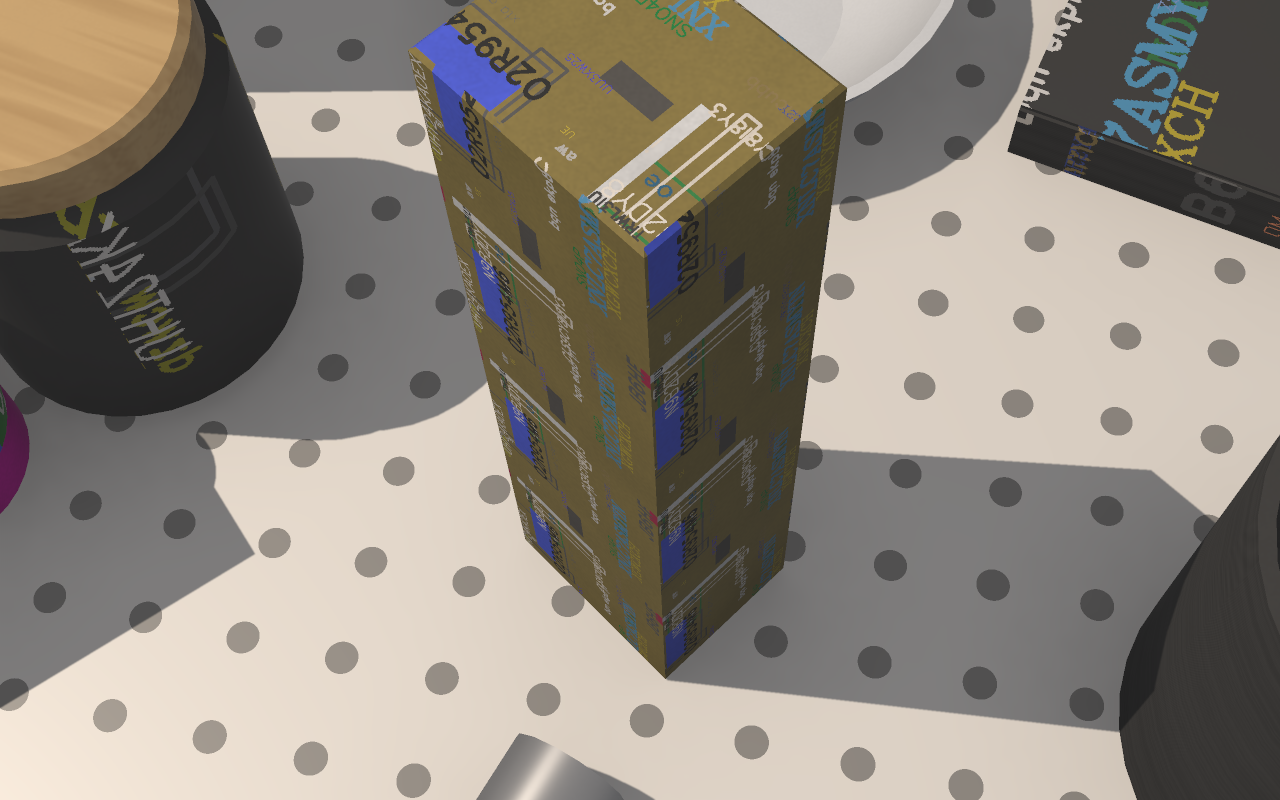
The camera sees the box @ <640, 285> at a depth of 0.221 meters.
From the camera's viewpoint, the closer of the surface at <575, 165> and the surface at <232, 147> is the surface at <575, 165>.
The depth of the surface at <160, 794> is 0.367 meters.
